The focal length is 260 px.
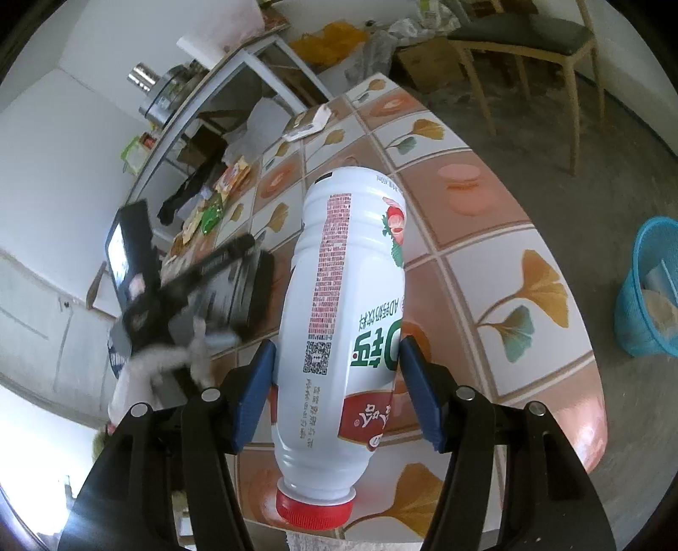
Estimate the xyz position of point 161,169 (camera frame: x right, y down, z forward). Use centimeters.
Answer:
(-126.4, -79.9, 144.5)

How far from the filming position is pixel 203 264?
7.71 inches

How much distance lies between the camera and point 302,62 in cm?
96.0

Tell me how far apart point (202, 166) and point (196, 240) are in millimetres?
1089

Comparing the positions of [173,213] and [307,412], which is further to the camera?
[173,213]

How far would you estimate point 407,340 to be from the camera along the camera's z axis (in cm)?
11.1

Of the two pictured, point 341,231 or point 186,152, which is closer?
point 341,231

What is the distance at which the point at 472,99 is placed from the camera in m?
0.853

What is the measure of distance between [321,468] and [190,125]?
235.2 cm

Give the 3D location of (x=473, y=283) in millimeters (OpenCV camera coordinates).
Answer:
(79, 2, 135)

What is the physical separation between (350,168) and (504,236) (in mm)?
106

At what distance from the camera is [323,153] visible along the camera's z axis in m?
0.318

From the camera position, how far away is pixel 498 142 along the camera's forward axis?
699 mm

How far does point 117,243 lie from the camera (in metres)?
0.161

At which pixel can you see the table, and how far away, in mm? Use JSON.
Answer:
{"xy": [487, 237], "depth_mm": 144}

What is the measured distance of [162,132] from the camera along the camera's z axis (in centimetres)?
69.1

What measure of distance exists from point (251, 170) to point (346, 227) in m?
0.437

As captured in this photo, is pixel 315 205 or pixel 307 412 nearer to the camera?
pixel 307 412
